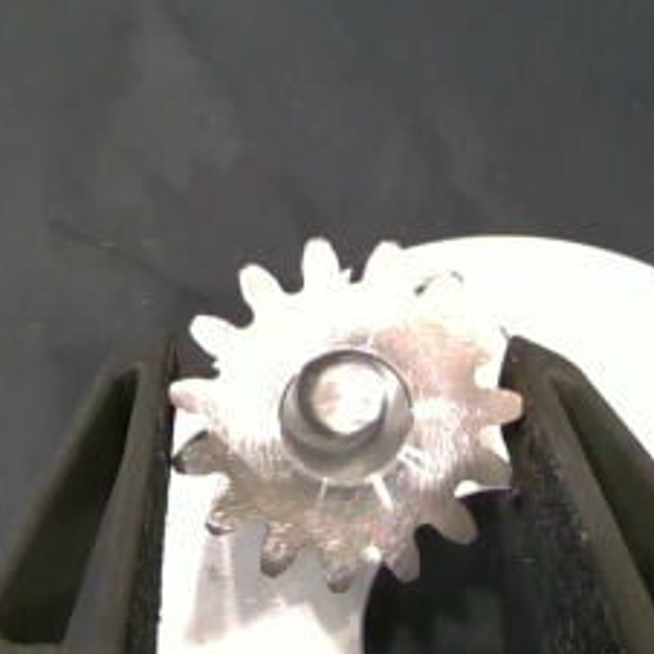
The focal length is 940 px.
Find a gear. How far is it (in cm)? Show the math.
Pixel: (351, 409)
Endpoints: (201, 415), (519, 415)
Size in the image = 519 - 201 = 318 px
True size ~ 3.8 cm
Distance from the camera = focal length * true size / size in the image = 940 * 3.8 / 318 = 11.2 cm
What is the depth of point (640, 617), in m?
0.081
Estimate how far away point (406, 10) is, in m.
0.169
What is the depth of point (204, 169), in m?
0.168
